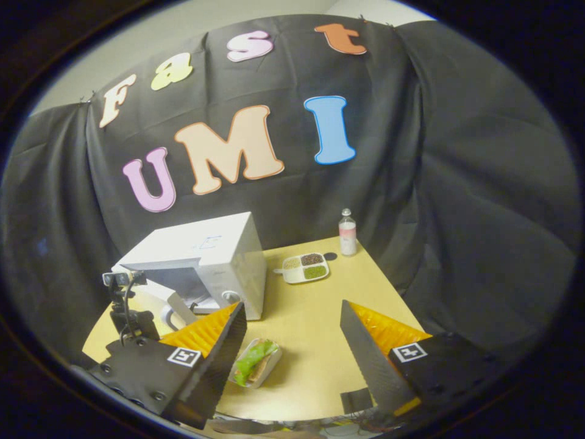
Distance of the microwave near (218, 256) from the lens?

38 centimetres

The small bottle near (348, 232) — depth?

63 centimetres

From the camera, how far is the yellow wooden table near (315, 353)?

34 centimetres

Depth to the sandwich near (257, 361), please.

24 centimetres

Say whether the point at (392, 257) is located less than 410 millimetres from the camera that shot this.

no

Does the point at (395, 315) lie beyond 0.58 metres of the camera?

no

